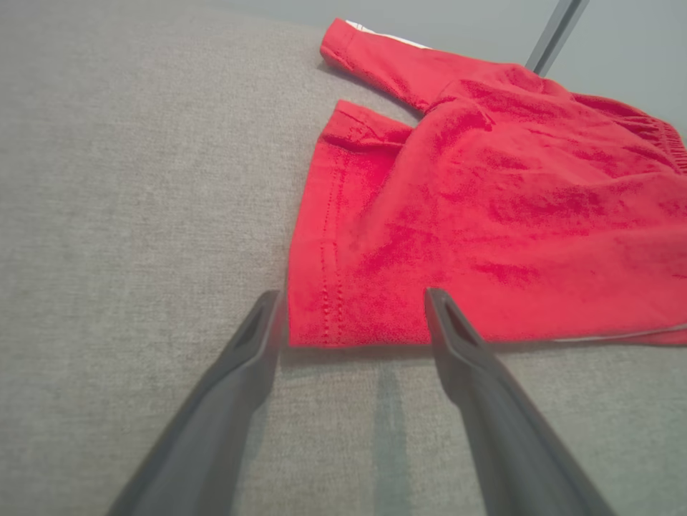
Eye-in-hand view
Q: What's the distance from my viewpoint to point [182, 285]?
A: about 131 mm
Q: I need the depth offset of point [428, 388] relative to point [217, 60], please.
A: about -104 mm
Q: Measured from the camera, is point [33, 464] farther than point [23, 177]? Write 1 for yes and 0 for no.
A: 0
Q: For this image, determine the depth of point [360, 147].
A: about 177 mm
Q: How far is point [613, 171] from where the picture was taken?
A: about 216 mm
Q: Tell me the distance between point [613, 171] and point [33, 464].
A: about 304 mm
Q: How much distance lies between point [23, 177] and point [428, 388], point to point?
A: about 180 mm
